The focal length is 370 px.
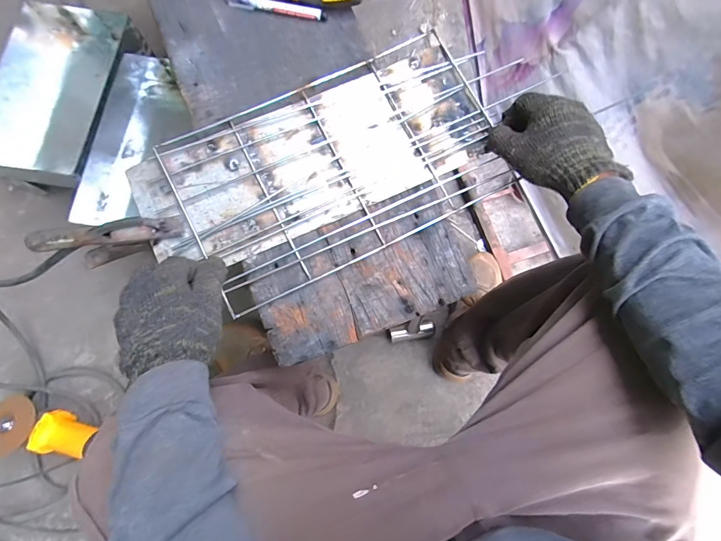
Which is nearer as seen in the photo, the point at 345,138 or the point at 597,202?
the point at 597,202

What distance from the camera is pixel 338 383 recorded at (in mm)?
776

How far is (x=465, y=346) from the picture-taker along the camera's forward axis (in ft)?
2.123

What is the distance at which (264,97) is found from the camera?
46.4 cm

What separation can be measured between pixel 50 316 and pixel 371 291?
77.5 cm

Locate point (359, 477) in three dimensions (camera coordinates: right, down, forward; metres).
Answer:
(-0.001, 0.190, 0.335)

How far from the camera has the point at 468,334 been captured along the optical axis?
639 mm

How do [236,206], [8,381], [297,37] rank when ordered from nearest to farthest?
1. [236,206]
2. [297,37]
3. [8,381]

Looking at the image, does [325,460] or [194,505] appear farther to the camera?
[325,460]

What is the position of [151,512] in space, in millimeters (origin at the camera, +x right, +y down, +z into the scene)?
(-141, 163, 247)

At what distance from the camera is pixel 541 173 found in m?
0.377

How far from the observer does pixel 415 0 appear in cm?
98.4

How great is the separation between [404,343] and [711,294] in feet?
1.865

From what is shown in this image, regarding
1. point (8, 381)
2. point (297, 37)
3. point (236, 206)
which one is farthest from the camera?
point (8, 381)

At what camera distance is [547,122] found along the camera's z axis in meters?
0.371

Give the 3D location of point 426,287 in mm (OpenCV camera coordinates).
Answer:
(77, 19, 425)

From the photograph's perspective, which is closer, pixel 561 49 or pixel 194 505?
pixel 194 505

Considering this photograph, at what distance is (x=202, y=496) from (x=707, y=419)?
368 millimetres

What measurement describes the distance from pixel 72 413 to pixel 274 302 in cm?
63.4

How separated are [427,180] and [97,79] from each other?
2.655 ft

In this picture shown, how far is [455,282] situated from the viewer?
0.427 m

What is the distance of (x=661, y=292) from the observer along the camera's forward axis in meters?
0.297

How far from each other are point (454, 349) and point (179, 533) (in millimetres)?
511
